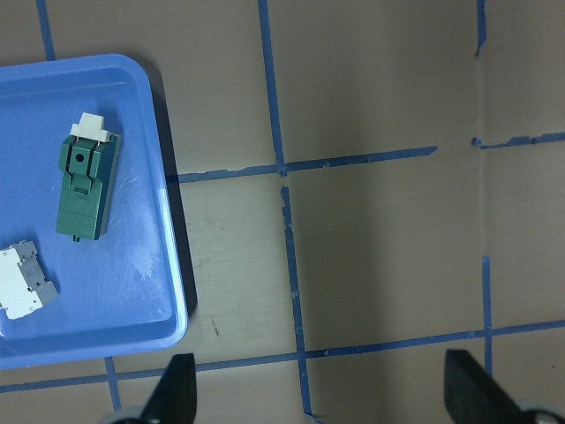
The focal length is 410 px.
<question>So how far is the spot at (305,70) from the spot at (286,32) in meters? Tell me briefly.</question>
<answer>The real-world distance between the spot at (305,70) and the spot at (286,32) is approximately 0.046 meters.</answer>
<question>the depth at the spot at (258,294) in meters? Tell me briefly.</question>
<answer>The estimated depth of the spot at (258,294) from the camera is 0.506 meters.</answer>
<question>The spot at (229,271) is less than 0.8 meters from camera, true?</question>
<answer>Yes</answer>
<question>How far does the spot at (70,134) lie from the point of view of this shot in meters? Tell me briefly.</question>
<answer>The z-distance from the camera to the spot at (70,134) is 0.431 meters.</answer>
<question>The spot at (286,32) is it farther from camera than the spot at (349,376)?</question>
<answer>No</answer>
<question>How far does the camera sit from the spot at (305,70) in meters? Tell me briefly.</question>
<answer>The spot at (305,70) has a depth from the camera of 0.465 meters.</answer>
